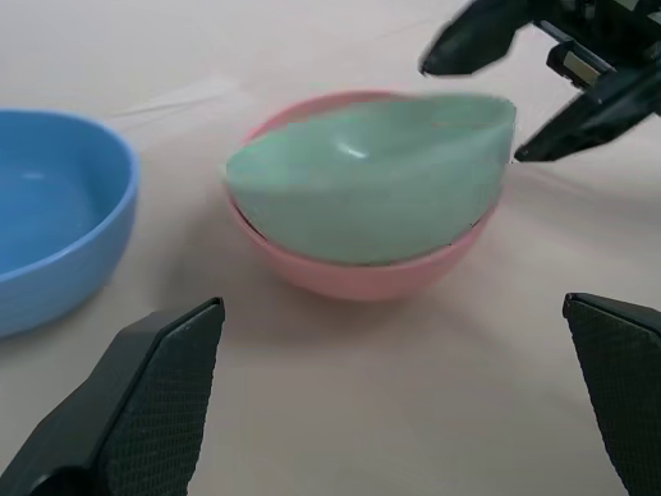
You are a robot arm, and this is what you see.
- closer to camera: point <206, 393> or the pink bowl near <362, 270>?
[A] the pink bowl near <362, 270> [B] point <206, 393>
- [B] point <206, 393>
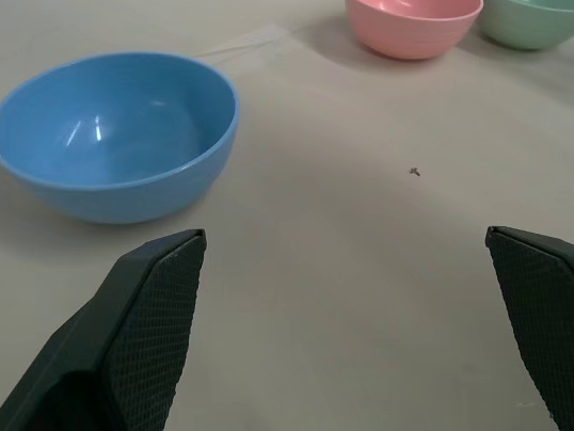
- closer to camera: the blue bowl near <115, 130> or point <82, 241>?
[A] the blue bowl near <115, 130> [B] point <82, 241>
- [B] point <82, 241>
